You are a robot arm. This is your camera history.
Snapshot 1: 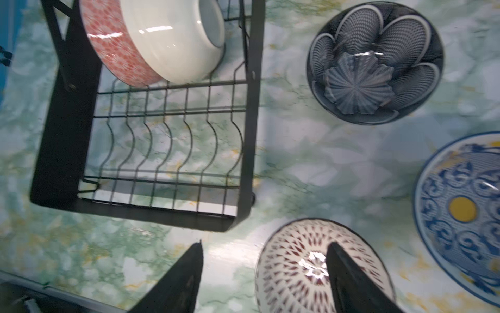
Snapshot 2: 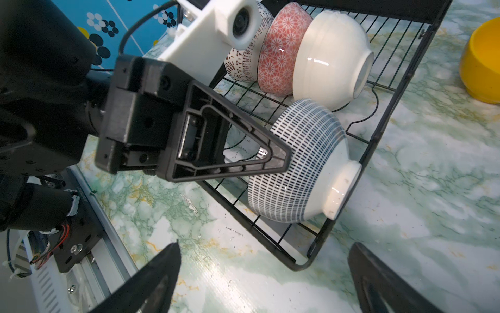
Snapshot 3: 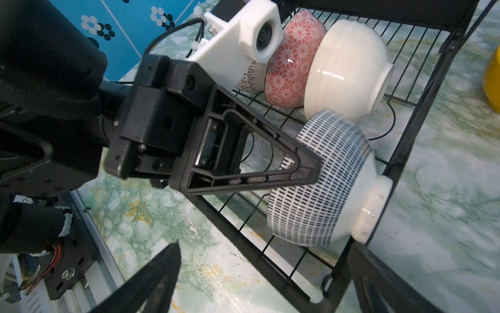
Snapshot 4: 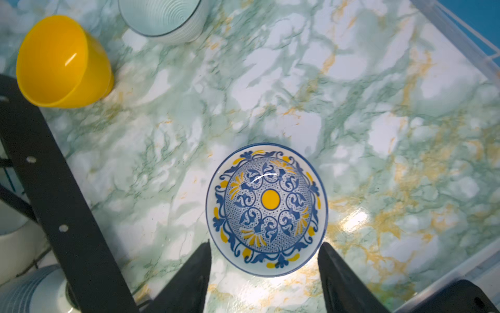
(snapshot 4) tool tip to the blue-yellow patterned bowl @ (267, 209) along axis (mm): 101
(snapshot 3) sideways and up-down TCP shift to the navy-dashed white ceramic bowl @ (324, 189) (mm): right: 43, then up: 14
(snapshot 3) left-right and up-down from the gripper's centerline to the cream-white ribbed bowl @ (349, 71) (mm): right: 87, then up: 78
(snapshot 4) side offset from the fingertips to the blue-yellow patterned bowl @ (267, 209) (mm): right: 9
